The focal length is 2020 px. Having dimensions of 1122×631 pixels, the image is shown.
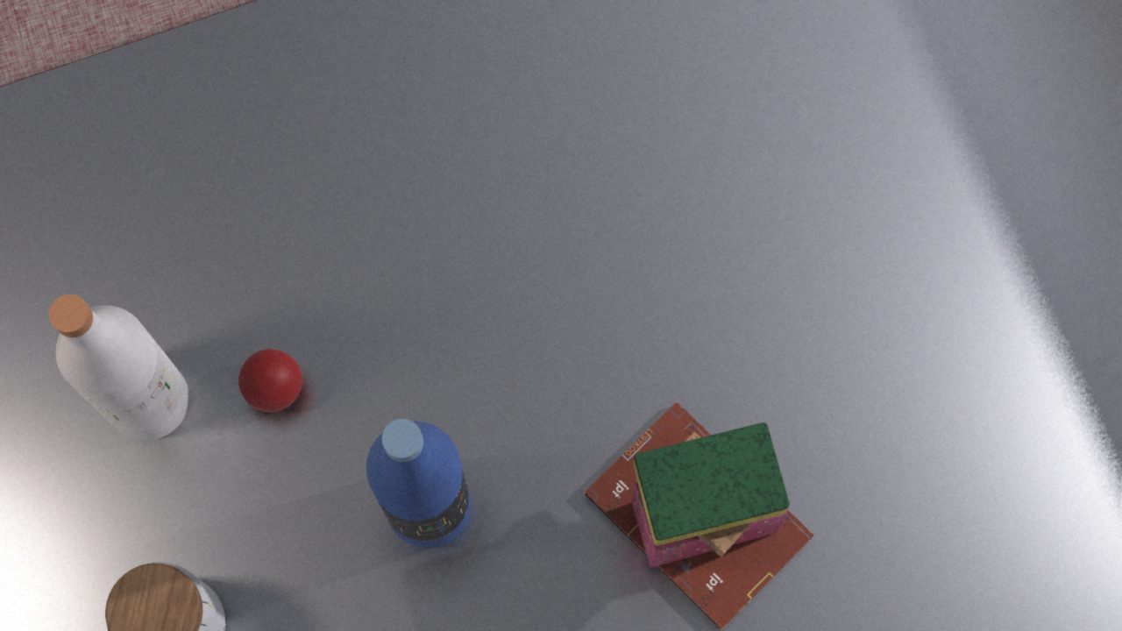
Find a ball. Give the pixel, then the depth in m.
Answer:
[270,380], 1.780 m

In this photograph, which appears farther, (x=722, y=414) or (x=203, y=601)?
(x=722, y=414)

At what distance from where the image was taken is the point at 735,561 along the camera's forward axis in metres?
1.777

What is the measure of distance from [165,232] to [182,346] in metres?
0.111

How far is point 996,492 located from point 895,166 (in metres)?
0.318

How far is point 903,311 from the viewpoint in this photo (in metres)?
1.852

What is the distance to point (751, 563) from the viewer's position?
1.776 m

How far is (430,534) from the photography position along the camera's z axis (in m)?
1.725

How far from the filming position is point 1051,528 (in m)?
1.800

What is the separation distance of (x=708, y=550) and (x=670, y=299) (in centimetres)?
23.9

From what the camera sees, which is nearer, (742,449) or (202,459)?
(742,449)

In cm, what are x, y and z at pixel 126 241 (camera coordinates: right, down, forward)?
(-40.3, -6.9, 187.2)

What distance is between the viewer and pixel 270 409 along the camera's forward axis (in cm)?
179.6

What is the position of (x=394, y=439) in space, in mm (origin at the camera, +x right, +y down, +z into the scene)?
(-125, 93, 1516)

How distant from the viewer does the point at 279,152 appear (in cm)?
189.4

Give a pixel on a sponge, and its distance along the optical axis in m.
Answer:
(710, 484), 1.638 m

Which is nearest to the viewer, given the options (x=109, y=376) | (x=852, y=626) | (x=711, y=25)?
(x=109, y=376)

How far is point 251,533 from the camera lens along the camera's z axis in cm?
180.1

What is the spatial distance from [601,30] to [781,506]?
53.5cm
